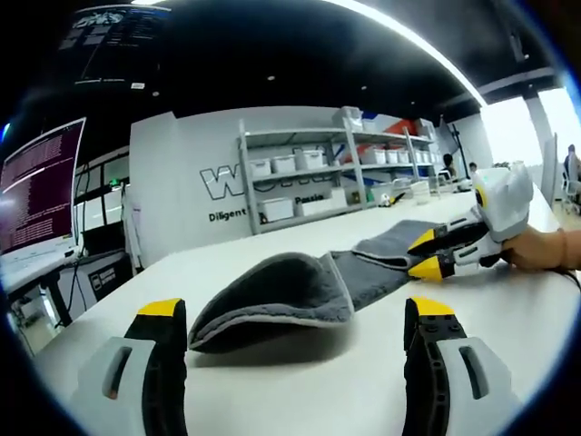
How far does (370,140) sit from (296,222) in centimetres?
210.1

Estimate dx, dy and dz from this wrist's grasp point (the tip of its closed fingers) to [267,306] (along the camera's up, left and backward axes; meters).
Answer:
(-0.027, 0.021, -0.029)

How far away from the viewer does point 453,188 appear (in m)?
1.124

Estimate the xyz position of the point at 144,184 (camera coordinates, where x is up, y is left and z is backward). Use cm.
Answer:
(43.4, 203.5, -202.8)

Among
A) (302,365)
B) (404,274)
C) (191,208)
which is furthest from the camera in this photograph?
(191,208)

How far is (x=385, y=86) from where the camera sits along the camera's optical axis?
261.4cm

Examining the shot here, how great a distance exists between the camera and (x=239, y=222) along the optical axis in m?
2.623

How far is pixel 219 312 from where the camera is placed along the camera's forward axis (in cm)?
15.9

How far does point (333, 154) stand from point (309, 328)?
3.270 m

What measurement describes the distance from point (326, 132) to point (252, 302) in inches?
106.90

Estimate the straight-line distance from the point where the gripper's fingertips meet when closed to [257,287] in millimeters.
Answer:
65

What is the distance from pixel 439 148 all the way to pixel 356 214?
15.734ft

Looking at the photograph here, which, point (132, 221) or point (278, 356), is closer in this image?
point (278, 356)

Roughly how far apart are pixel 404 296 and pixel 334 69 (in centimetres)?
300.1

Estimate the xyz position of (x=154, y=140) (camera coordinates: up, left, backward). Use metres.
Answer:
(1.096, 2.001, -2.079)

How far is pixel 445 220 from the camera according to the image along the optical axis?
18.37 inches

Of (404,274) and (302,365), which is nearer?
(302,365)

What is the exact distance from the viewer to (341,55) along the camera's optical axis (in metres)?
1.860

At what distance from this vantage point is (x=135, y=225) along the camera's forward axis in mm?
1836

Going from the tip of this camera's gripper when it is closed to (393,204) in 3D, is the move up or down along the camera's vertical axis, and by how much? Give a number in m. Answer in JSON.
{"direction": "up", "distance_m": 0.129}

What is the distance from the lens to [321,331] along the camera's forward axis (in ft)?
0.536

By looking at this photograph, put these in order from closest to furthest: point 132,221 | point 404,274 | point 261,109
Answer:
point 404,274, point 132,221, point 261,109

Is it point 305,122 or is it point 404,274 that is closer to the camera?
point 404,274

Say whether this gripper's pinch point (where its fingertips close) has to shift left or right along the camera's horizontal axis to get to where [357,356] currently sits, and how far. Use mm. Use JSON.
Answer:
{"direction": "right", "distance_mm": 53}

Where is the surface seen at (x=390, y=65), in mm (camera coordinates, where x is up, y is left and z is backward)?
(2342, -1502, -2022)

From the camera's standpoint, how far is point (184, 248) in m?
2.316

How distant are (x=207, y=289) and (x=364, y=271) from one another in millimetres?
288
